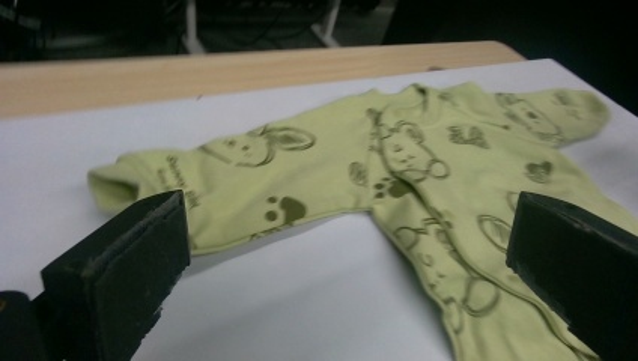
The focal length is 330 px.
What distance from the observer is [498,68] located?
18.89 inches

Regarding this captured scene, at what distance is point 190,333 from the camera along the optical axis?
0.17 metres

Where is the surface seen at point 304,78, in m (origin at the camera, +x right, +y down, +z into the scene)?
(-0.017, -0.118, 0.377)

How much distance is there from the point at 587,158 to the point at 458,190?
0.710 ft

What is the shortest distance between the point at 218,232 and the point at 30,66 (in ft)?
0.83

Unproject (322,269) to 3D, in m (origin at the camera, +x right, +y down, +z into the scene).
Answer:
(0.002, 0.056, 0.206)

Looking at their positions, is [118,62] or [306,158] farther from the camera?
[118,62]

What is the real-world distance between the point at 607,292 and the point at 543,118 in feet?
1.40

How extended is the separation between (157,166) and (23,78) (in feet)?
0.57

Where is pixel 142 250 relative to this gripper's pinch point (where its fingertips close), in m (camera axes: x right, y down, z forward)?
(-0.045, 0.006, -0.049)

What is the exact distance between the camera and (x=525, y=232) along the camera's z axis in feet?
0.26

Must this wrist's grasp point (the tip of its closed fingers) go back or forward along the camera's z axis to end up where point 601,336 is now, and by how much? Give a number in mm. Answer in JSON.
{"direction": "back", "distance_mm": 49}

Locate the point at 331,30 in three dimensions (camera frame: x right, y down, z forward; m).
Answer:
(0.071, -0.850, 1.845)

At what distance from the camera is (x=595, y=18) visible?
674 mm

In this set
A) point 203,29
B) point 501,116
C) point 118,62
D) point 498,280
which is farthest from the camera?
point 203,29

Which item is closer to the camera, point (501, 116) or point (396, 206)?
point (396, 206)

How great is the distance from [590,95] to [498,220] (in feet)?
1.03

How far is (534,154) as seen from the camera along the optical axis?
34.4 cm

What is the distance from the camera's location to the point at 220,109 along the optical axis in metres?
0.28

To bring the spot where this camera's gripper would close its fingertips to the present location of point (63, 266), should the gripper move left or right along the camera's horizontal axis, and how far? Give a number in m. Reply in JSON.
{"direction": "left", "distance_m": 0.050}

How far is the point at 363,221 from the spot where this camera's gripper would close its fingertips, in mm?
128

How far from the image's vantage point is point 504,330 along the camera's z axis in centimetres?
19.5

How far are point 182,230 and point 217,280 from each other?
4.56 inches

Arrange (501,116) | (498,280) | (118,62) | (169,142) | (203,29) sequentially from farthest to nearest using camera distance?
(203,29) → (501,116) → (118,62) → (169,142) → (498,280)

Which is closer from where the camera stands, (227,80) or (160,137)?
(160,137)

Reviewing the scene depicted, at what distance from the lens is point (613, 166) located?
37.5cm

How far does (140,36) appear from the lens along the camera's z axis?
1.38m
